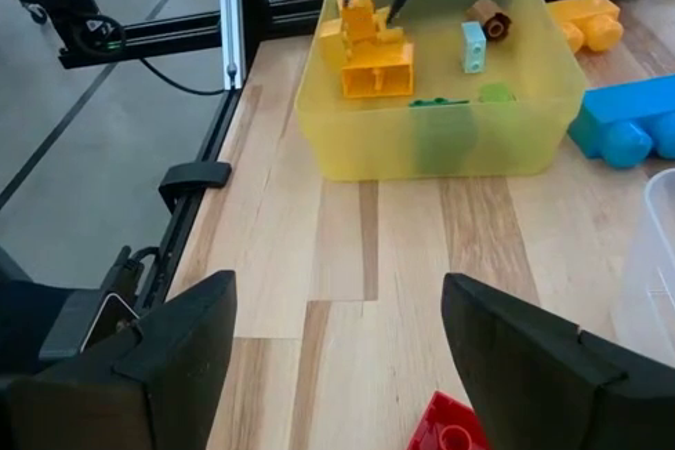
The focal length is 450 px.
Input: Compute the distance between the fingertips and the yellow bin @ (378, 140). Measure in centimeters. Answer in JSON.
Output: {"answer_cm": 21.7}
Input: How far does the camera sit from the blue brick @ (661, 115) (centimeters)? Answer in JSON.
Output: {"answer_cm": 29.3}
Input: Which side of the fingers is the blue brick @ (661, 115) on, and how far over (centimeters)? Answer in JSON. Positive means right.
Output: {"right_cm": 22.8}
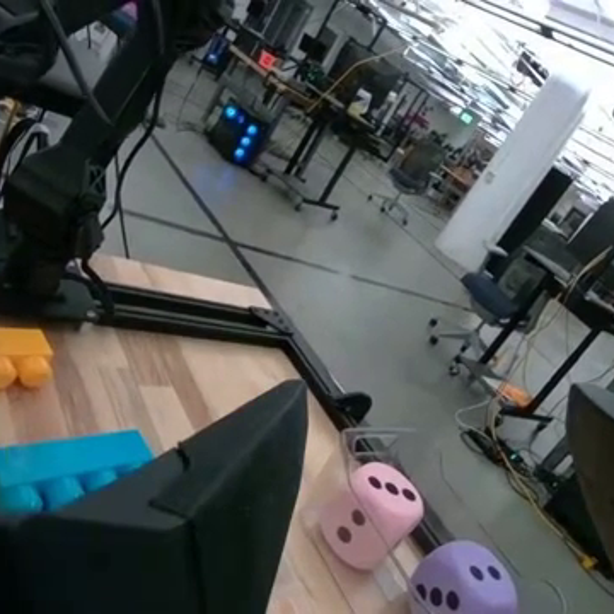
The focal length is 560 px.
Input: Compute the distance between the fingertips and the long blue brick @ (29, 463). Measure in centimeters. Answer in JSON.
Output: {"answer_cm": 44.1}
